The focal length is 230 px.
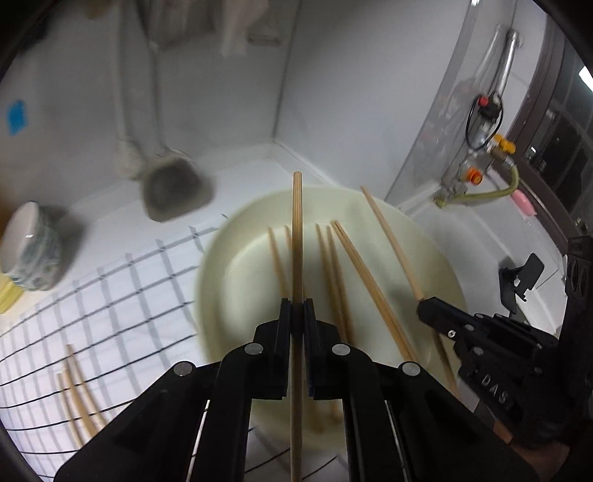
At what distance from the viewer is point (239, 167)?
41.4 centimetres

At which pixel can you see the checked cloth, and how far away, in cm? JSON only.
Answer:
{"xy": [111, 297], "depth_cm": 20.6}

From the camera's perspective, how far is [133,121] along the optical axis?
0.23 m

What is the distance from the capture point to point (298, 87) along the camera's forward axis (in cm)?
32.2

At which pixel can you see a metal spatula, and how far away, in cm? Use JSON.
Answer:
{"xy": [172, 187], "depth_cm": 26.8}

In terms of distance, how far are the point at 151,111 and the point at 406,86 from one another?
1.118 ft

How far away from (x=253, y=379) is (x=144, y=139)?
0.35 metres

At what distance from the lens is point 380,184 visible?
29.3cm

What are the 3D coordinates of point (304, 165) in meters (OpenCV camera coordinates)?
(0.014, -0.147, 0.386)

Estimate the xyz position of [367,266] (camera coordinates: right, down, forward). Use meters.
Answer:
(0.094, 0.024, 0.288)

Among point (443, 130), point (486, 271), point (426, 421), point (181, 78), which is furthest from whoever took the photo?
point (486, 271)

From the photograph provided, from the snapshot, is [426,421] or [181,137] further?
[181,137]

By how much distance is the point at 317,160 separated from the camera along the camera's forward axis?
1.215 feet

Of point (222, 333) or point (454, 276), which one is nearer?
point (222, 333)

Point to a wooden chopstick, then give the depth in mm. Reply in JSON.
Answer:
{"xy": [297, 230], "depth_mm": 154}

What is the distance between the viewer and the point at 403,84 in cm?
19.4

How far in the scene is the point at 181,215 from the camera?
1.012 feet

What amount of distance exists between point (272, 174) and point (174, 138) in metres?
0.20

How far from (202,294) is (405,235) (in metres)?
0.26

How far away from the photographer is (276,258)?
268 millimetres

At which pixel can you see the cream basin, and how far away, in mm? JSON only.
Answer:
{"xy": [219, 245], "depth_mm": 211}
